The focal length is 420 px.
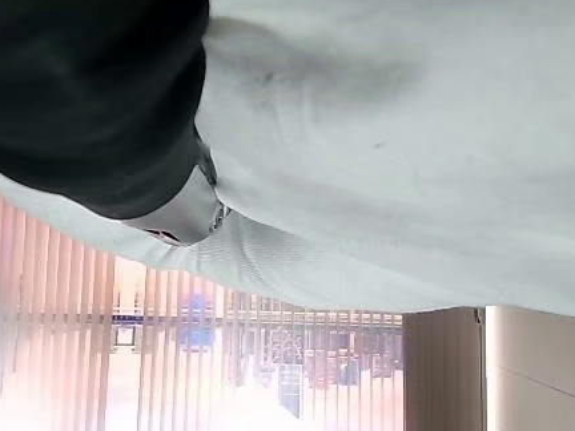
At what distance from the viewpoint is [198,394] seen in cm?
165.9

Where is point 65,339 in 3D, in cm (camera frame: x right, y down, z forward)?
(-97.7, 55.1, 171.1)

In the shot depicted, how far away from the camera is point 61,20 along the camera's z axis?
121mm

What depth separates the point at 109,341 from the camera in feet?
5.661

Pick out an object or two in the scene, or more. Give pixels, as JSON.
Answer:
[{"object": "duvet", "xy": [426, 139]}]

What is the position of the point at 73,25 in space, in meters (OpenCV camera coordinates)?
(-0.065, -0.058, 0.124)

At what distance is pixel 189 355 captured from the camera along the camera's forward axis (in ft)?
5.590

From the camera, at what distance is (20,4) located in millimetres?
112

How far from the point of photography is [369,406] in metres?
1.710

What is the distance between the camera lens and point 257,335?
1751 mm

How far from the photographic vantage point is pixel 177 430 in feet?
5.280
